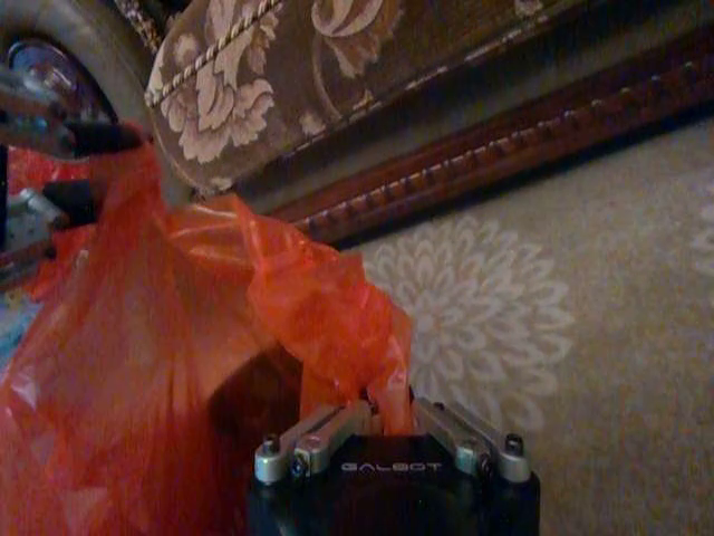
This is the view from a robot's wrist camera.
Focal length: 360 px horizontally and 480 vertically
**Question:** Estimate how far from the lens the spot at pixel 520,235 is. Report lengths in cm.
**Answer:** approximately 65.6 cm

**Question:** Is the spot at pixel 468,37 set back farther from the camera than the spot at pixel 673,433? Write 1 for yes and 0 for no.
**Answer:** 1

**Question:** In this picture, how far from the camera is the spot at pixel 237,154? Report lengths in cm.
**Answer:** approximately 59.2 cm

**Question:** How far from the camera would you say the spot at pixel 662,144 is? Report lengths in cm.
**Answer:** approximately 63.2 cm

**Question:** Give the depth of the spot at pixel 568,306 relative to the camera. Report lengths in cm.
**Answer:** approximately 53.6 cm

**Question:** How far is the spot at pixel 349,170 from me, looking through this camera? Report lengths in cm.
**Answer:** approximately 68.6 cm

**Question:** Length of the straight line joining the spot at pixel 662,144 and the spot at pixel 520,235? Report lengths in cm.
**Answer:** approximately 26.8 cm

